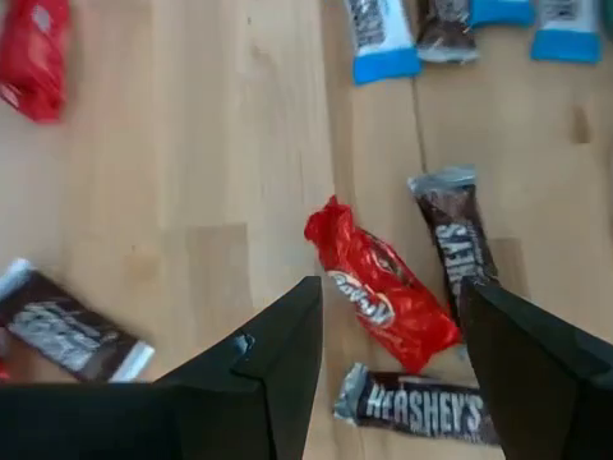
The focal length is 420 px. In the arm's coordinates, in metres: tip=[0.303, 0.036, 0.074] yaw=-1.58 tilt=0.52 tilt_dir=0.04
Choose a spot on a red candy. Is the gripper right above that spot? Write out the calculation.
Red candy: pixel (400, 314)
Going straight down, the gripper lands at: (394, 297)
Error right in the picture: about 0.003 m
Error up in the picture: about -0.007 m
Picture right, in the arm's axes = (cos(yaw), sin(yaw)) = (cos(-1.58), sin(-1.58)) = (-0.009, -1.000)
Picture up, in the arm's axes = (-sin(yaw), cos(yaw)) = (1.000, -0.009)
Move = error right * picture right + error up * picture up = 0.003 * (-0.009, -1.000) + (-0.007) * (1.000, -0.009) = (-0.007, -0.003) m
Target = tip + move = (0.303, 0.036) + (-0.007, -0.003) = (0.296, 0.033) m
Distance to move = sqrt((-0.007)^2 + (-0.003)^2) = 0.008 m
Lined up (within 0.02 m)? 0.008 < 0.02, so yes
